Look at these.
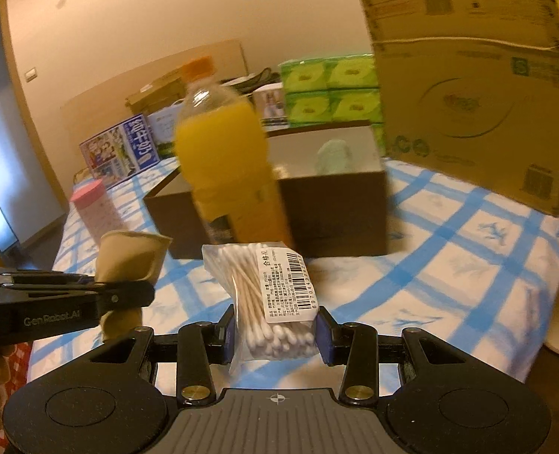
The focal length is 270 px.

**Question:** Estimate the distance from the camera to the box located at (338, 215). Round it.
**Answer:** 0.33 meters

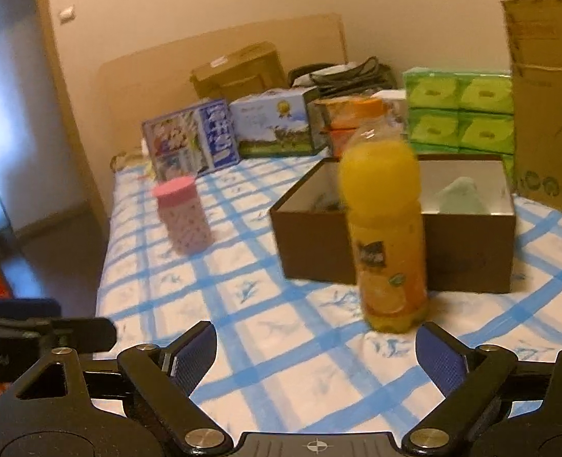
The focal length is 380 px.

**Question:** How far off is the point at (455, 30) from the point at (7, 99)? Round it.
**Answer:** 3.11 meters

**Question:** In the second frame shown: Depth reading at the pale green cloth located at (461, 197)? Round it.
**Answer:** 0.55 meters

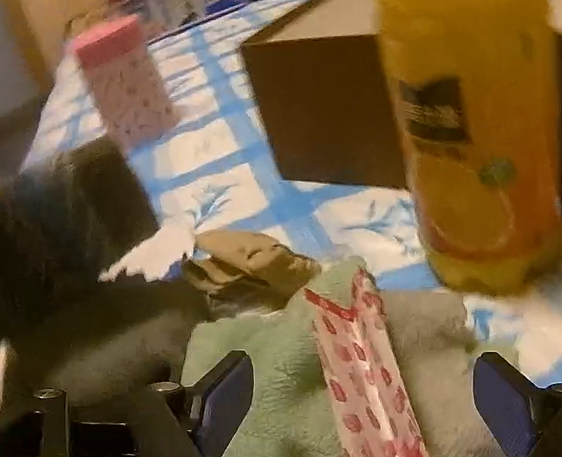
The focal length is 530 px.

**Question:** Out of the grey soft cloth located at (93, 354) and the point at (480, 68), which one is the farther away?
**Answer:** the grey soft cloth located at (93, 354)

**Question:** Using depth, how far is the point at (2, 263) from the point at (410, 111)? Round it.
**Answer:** 0.21 meters

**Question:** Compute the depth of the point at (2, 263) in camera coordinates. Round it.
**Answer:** 0.24 meters

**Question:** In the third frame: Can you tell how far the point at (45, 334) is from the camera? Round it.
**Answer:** 0.27 meters

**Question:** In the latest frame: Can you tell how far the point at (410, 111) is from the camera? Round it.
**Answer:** 0.25 meters

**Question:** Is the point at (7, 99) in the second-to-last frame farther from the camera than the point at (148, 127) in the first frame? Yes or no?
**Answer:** yes

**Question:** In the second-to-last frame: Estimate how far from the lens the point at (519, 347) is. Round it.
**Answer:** 0.35 meters

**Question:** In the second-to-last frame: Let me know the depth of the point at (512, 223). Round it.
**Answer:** 0.40 meters

